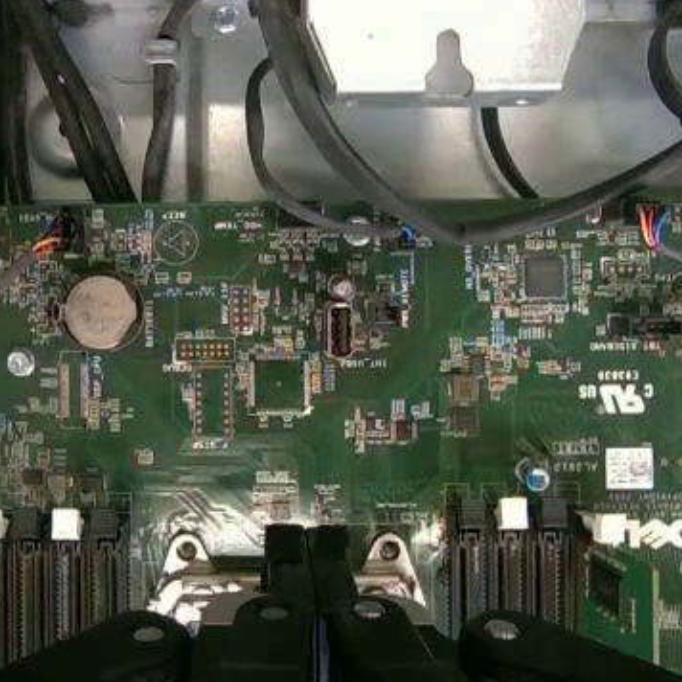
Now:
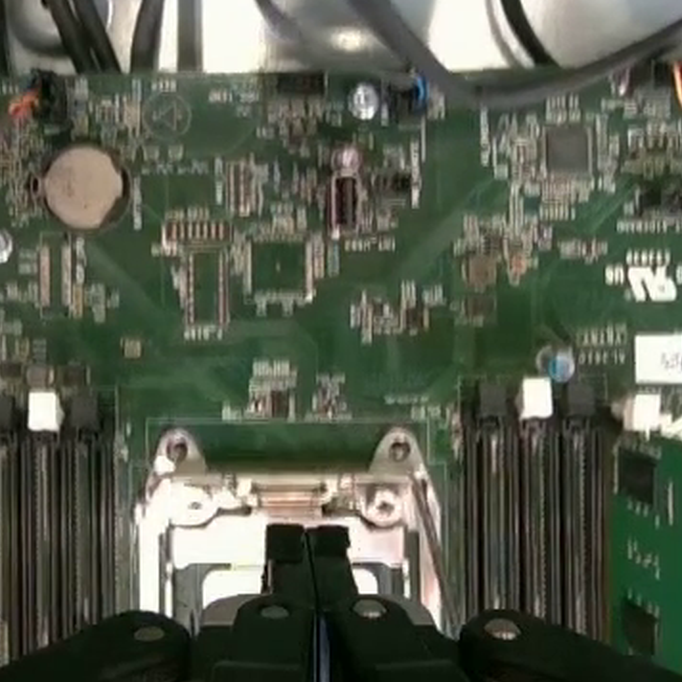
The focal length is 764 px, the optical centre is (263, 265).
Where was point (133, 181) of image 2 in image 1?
[145, 304]
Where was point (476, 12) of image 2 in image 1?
[461, 138]
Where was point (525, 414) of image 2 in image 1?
[504, 526]
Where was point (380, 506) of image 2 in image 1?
hidden
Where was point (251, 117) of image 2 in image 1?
[254, 244]
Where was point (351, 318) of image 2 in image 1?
[346, 431]
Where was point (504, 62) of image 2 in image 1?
[489, 187]
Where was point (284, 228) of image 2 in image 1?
[284, 348]
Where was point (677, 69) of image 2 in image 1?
[643, 214]
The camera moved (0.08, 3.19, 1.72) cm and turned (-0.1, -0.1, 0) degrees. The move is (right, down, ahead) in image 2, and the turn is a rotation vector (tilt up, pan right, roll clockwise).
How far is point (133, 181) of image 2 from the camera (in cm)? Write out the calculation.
Match in image 1: (145, 304)
Lens distortion: small
With the camera's turn undone = (145, 304) rotated by (0.1, 0.1, 0) degrees = (146, 303)
Shift in y = 303 - 181 = 122 px
Pixels from centre = 303 - 265 = 38 px
Depth = (focal length · move down - pixels from centre · move ahead) / shift = (764 · 3.19 - 38 · 1.72) / 122 = (2437.16 - 65.36) / 122 = 2371.8 / 122 = 19.4 cm
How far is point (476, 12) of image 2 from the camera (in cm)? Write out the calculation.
Match in image 1: (461, 138)
Lens distortion: small
With the camera's turn undone = (461, 138) rotated by (0.1, 0.1, 0) degrees = (462, 137)
Shift in y = 137 - 12 = 125 px
Pixels from centre = 137 - 265 = -128 px
Depth = (focal length · move down - pixels from centre · move ahead) / shift = (764 · 3.19 - (-128) · 1.72) / 125 = (2437.16 - (-220.16)) / 125 = 2657.32 / 125 = 21.3 cm
